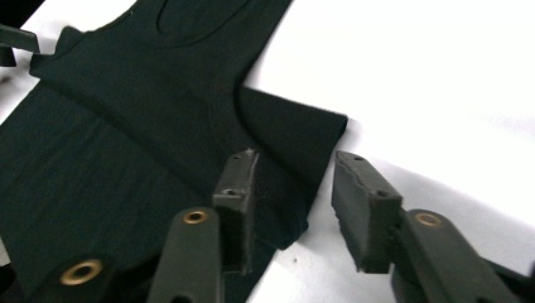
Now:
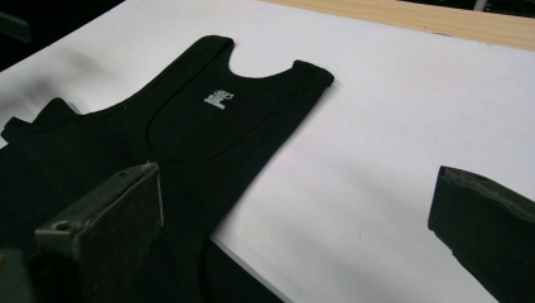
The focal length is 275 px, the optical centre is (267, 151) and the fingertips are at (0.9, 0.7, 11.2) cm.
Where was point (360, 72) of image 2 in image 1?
out of view
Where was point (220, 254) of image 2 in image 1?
[251, 94]
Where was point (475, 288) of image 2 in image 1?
out of view
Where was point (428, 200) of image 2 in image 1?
out of view
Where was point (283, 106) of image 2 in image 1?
out of view
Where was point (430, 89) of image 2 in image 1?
out of view
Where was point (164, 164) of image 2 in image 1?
[181, 42]
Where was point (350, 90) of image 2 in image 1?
out of view
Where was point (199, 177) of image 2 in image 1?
[219, 39]
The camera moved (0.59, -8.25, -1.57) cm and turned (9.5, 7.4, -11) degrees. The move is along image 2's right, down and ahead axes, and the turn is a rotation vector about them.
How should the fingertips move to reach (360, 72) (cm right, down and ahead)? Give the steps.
Same point in image 1: out of view, so can't triangulate
Depth ≈ 28.2 cm
Right of the camera = (x − centre x) × depth / focal length = (360 − 267) × 28.2 / 275 = 9.5 cm
Down from the camera = (y − centre y) × depth / focal length = (72 − 151) × 28.2 / 275 = -8.1 cm
Offset = (right, down, depth) − fingertips = (9.5, -8.1, 28.2) − (0.9, 0.7, 11.2) = (8.6, -8.8, 17.0) cm
Between the fingers? no
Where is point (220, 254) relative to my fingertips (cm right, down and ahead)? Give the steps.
Same point in image 1: (251, 94)
Lens distortion: small
With the camera's turn undone = (251, 94) rotated by (-9.5, -7.4, 11) degrees = (223, 134)
Parallax in y = 134 − 254 = -120 px
Pixels from centre = 134 − 151 = -17 px
Depth = (focal length × move down − pixels from centre × move ahead) / parallax = (275 × (-8.25) − (-17) × (-1.57)) / (-120) = (-2268.75 − 26.69) / (-120) = -2295.44 / (-120) = 19.1 cm
Right of the camera = (x − centre x) × depth / focal length = (220 − 267) × 19.1 / 275 = -3.3 cm
Down from the camera = (y − centre y) × depth / focal length = (254 − 151) × 19.1 / 275 = 7.2 cm
Offset = (right, down, depth) − fingertips = (-3.3, 7.2, 19.1) − (0.9, 0.7, 11.2) = (-4.2, 6.5, 7.9) cm
Between the fingers? no
